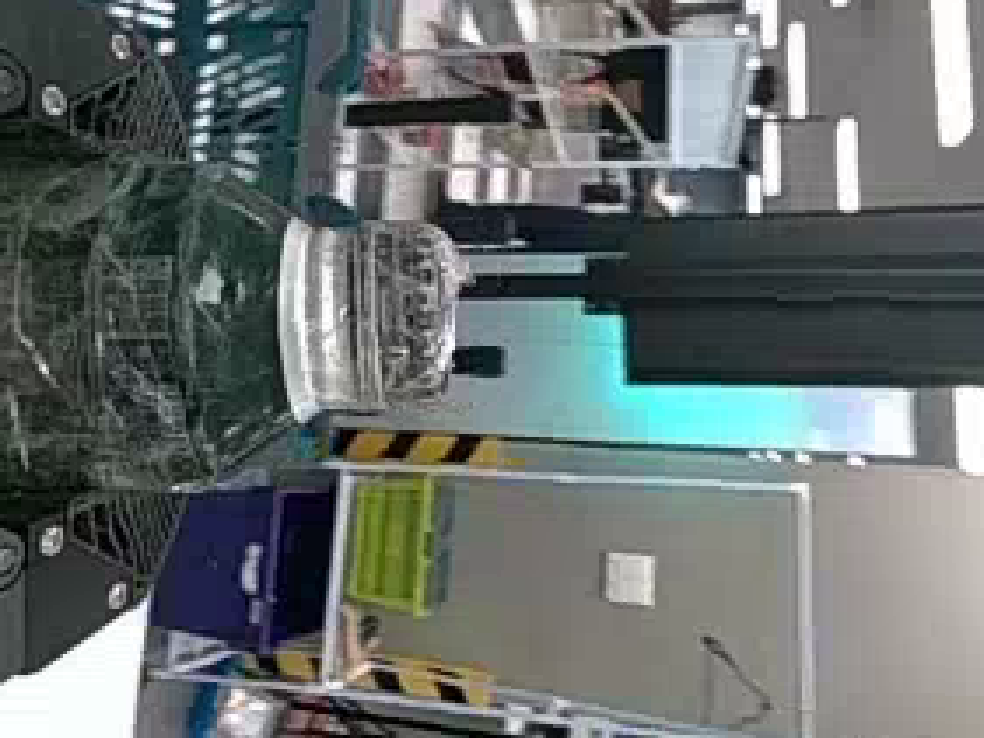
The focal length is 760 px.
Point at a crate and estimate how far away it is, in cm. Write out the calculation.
Location: (407, 505)
Edges: (395, 611), (409, 482)
Span in pixels = sqrt((409 - 395)^2 + (611 - 482)^2) = 130 px
Physical span: about 31.1 cm
Distance from the camera = focal length * physical span / span in pixels = 760 * 31.1 / 130 = 181.8 cm
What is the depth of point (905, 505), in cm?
187.1
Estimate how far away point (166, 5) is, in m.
0.581
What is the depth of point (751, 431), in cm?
207.4
